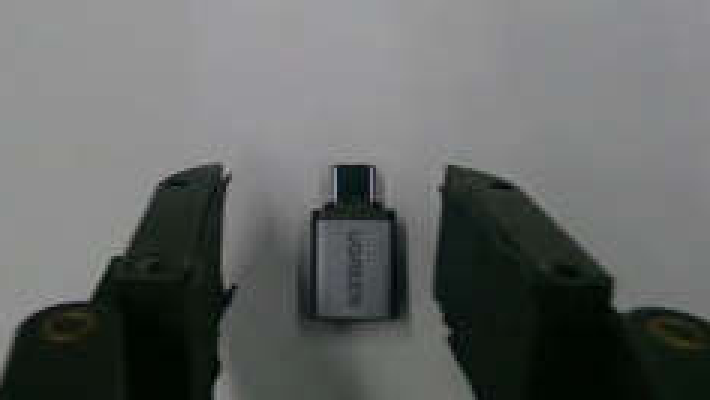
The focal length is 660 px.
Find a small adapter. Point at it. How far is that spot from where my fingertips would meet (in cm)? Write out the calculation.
Where the fingertips would meet: at (318, 218), depth ~ 11.2 cm
Small adapter: at (353, 221), depth ~ 10.9 cm
Ahead = object depth - fingertip depth = 10.9 - 11.2 = -0.3 cm
Right of the fingertips ~ 0.6 cm
Down from the fingertips ~ 0.0 cm
Straight-line distance = sqrt(ahead**2 + right**2 + down**2) = sqrt((-0.3)**2 + 0.6**2 + 0.0**2) = 0.7 cm
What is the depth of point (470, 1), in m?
0.12
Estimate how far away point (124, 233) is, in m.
0.12
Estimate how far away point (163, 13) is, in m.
0.13
